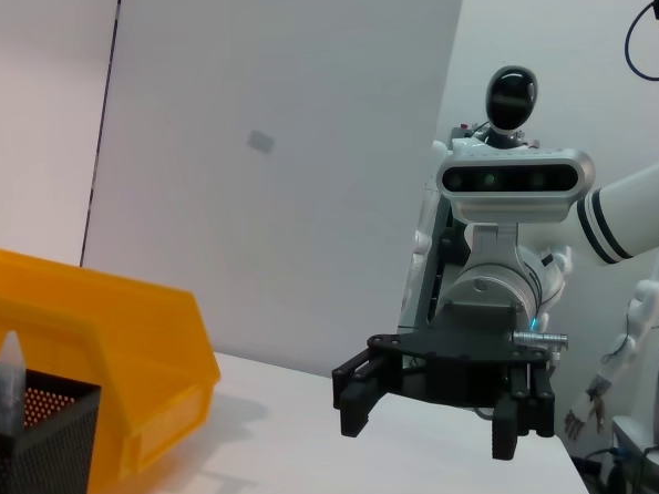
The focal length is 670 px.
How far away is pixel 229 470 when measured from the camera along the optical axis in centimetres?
51.0

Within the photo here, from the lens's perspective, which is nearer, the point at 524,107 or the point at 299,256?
the point at 299,256

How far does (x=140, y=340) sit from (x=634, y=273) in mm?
2621

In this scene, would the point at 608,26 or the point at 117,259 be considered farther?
the point at 608,26

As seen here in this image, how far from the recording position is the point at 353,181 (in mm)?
802

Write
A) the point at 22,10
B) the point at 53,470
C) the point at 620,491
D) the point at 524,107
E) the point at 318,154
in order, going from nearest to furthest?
1. the point at 53,470
2. the point at 22,10
3. the point at 318,154
4. the point at 524,107
5. the point at 620,491

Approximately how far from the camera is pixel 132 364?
53.0 centimetres

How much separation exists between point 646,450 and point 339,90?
6.969 feet

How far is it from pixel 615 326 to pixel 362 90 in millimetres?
2337

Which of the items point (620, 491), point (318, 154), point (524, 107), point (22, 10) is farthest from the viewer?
point (620, 491)

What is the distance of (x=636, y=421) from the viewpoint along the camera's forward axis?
266.3cm

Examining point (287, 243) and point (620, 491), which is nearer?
point (287, 243)

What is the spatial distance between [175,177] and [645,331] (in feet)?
6.44

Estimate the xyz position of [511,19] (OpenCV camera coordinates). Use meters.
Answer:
(0.729, -0.916, 2.757)

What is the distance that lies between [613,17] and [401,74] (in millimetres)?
2324

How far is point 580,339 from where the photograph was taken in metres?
2.79

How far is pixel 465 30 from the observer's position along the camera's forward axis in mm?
2764

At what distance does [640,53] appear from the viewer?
2732mm

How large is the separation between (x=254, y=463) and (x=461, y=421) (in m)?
0.28

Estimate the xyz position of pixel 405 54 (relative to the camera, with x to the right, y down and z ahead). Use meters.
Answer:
(0.088, -0.222, 0.788)

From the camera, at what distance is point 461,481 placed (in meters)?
0.57

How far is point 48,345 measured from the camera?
40.9cm

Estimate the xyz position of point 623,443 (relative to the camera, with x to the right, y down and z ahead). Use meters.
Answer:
(1.104, 0.742, 2.568)
